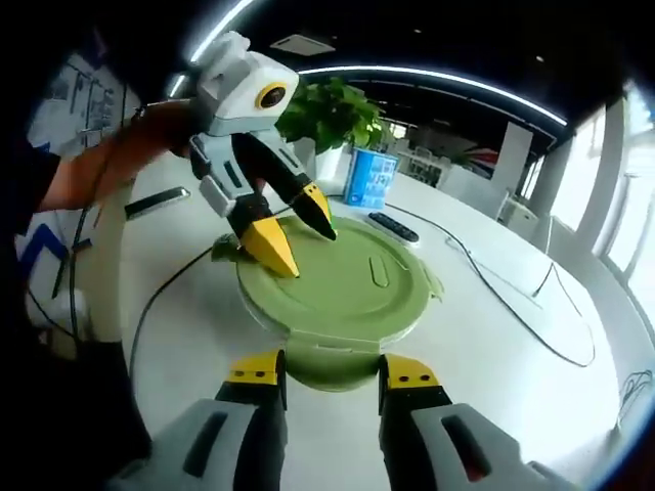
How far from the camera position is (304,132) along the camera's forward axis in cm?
50.5

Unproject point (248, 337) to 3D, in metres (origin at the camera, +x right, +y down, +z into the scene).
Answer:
(-0.085, 0.081, 0.181)

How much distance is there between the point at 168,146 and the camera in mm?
145

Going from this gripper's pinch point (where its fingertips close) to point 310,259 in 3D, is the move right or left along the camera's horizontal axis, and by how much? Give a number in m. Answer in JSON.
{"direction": "left", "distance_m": 0.034}

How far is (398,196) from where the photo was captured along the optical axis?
672 mm

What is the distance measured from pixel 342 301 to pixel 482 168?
549.7cm

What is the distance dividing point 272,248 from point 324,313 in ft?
0.186

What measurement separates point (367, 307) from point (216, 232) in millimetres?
280

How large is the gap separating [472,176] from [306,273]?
1.497 meters

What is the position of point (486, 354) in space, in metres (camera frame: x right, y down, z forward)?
(0.188, 0.130, 0.204)

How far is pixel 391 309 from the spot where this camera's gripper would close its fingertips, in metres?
0.032

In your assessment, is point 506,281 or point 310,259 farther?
point 506,281

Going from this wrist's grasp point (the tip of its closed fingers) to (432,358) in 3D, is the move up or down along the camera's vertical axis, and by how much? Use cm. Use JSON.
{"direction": "down", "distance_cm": 5.9}

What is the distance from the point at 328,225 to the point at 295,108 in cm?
36.2

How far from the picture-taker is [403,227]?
42.5 cm

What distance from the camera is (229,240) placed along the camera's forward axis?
0.165 metres

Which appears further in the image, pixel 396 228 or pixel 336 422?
pixel 396 228

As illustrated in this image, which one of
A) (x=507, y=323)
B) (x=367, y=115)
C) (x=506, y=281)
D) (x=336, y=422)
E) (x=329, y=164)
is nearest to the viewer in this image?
(x=336, y=422)

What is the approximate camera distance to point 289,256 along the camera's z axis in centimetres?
15.4

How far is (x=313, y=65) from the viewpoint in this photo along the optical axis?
3.586 m

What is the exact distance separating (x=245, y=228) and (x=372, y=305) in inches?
3.97

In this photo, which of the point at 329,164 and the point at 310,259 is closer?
the point at 310,259

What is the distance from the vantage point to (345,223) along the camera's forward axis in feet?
0.775

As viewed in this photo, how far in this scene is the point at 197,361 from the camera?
14.2cm

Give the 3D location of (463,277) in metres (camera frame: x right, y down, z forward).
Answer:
(0.226, 0.047, 0.344)

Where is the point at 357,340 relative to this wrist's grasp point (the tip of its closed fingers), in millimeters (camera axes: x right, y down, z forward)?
(0, -6, -13)

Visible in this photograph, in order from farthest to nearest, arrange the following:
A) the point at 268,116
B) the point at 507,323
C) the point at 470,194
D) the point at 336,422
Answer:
the point at 470,194
the point at 507,323
the point at 268,116
the point at 336,422
